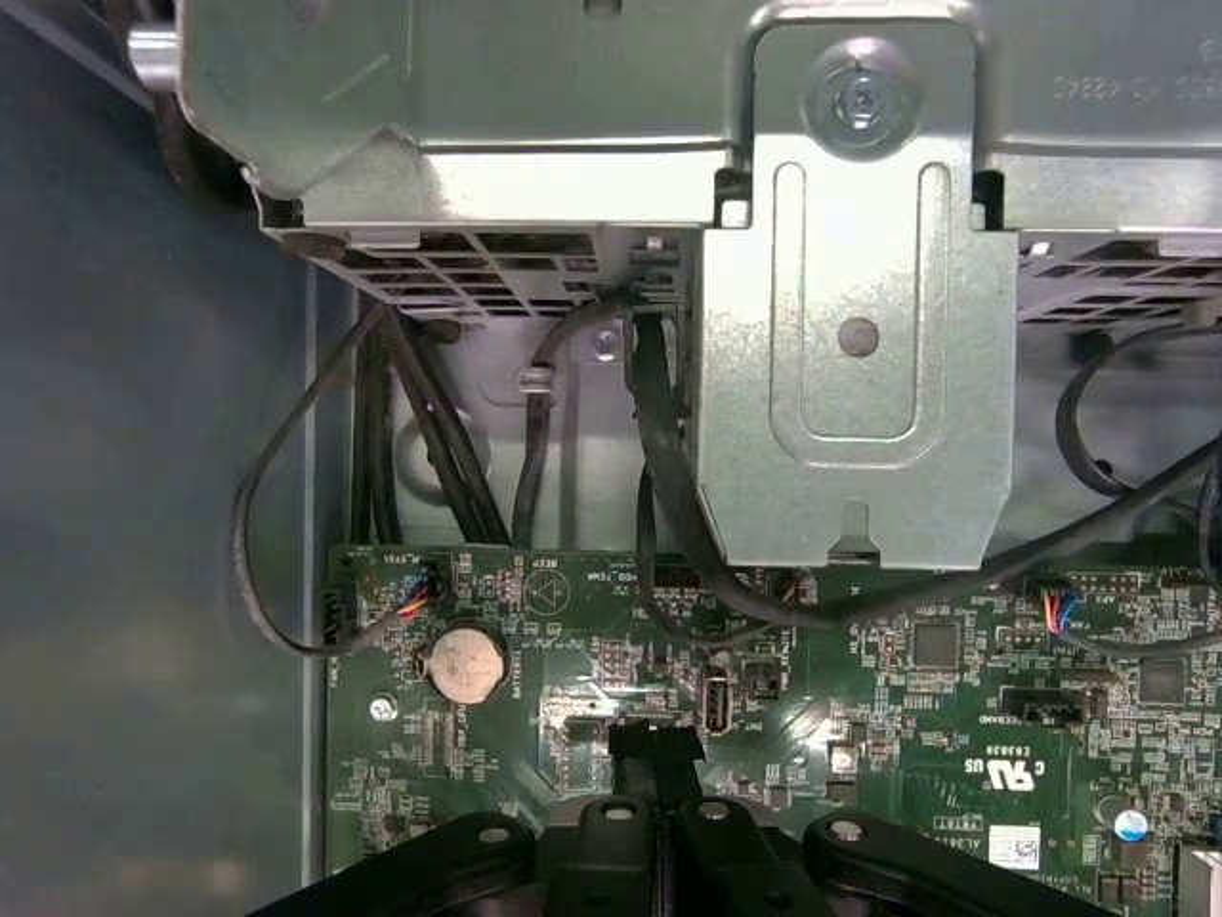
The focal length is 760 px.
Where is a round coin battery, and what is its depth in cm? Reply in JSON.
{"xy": [464, 665], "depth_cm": 20.0}
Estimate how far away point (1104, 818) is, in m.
0.197
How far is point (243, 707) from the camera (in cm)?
17.3
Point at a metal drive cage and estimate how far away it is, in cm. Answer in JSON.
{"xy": [850, 344], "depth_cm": 11.7}
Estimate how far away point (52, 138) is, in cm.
11.6
